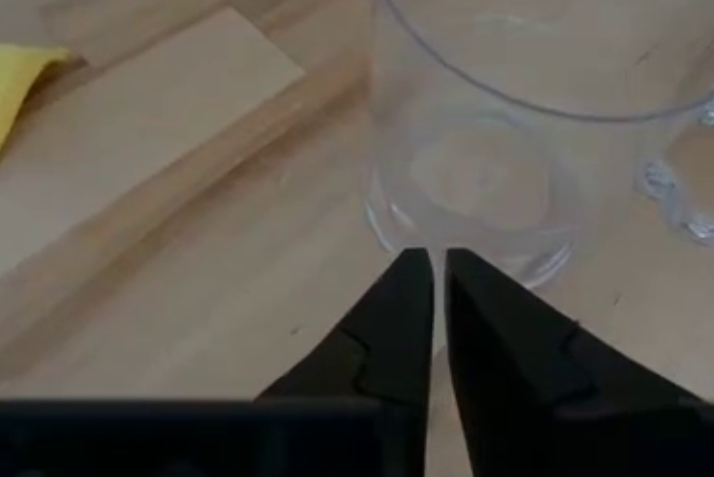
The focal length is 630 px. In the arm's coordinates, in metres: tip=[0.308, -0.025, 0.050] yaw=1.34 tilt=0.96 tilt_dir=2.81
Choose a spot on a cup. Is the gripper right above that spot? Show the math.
Cup: at (556, 111)
Going straight down, the gripper lands at: (393, 382)
Gap right in the image ≈ 0.049 m
Gap up in the image ≈ 0.081 m
Image right, in the arm's axes = (cos(yaw), sin(yaw)) = (cos(1.34), sin(1.34)) = (0.229, 0.973)
Image up, in the arm's axes = (-sin(yaw), cos(yaw)) = (-0.973, 0.229)
Move = gap right * image right + gap up * image up = 0.049 * (0.229, 0.973) + 0.081 * (-0.973, 0.229) = (-0.068, 0.066) m
Target = tip + move = (0.308, -0.025) + (-0.068, 0.066) = (0.240, 0.041) m
Length of the move = sqrt((-0.068)^2 + 0.066^2) = 0.095 m
Lined up (within 0.02 m)? 0.095 >= 0.02, so no
